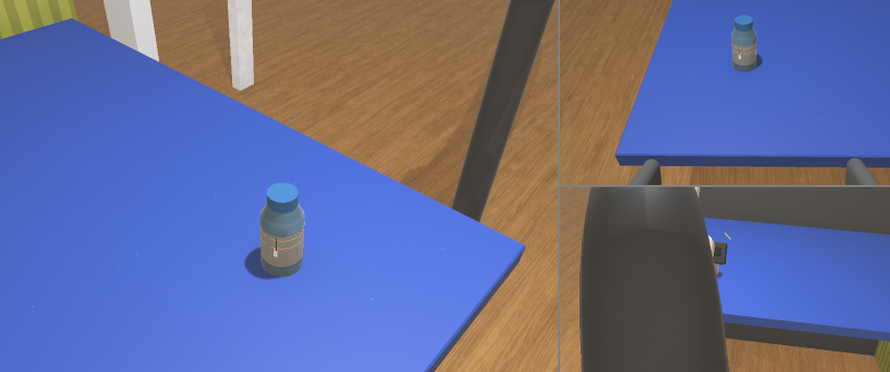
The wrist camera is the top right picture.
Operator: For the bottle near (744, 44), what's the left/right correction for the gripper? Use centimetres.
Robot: left 1.3 cm
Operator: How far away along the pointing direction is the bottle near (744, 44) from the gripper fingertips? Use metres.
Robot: around 0.392 m
